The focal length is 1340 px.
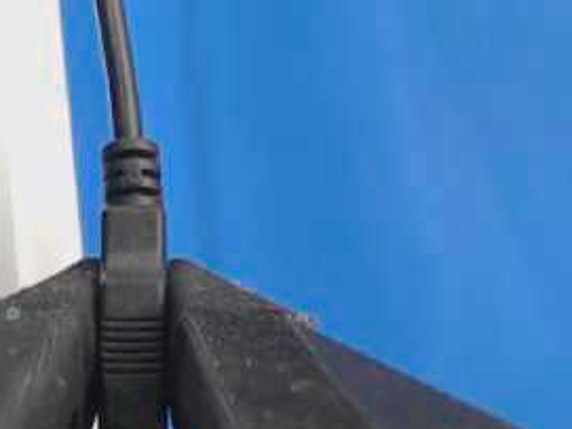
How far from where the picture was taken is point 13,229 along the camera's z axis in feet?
0.63

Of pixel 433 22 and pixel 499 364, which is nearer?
pixel 499 364

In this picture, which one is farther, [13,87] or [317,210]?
[317,210]

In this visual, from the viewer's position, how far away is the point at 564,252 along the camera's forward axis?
10.13 inches

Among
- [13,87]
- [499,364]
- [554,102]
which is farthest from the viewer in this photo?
[554,102]

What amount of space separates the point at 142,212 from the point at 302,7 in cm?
12.5

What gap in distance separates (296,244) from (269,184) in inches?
0.51

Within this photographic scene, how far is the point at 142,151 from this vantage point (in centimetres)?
16.2

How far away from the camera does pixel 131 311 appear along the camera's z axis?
14.6cm

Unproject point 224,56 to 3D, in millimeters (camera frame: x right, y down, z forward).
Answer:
(-12, -31, 263)

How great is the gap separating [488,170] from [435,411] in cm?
17.5

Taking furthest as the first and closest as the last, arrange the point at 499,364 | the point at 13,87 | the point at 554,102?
the point at 554,102
the point at 499,364
the point at 13,87

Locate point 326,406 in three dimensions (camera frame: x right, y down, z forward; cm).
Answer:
(0.3, 1.3, 9.3)

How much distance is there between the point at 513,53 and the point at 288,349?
0.581ft

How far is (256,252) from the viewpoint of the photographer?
0.24m

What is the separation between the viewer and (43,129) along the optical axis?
0.663 feet

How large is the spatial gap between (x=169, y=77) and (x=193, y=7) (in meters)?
0.02

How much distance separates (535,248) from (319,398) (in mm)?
167

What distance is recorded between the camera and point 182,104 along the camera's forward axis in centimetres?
25.5

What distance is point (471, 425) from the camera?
8.7cm

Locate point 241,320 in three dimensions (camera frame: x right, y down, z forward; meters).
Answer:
(-0.004, 0.010, 0.125)

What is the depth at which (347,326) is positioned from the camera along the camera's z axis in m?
0.24
